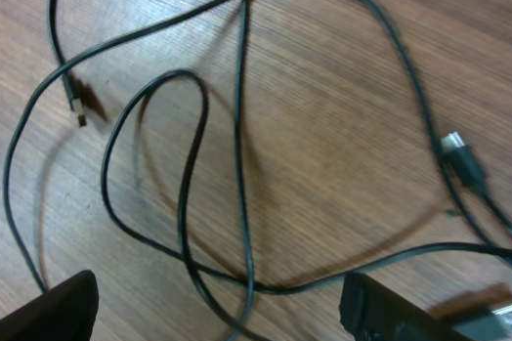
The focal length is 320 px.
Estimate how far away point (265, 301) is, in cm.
17.4
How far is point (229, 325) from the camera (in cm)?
18.2
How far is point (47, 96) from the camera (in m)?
0.21
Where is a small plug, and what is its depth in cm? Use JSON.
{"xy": [458, 155], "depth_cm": 13.8}
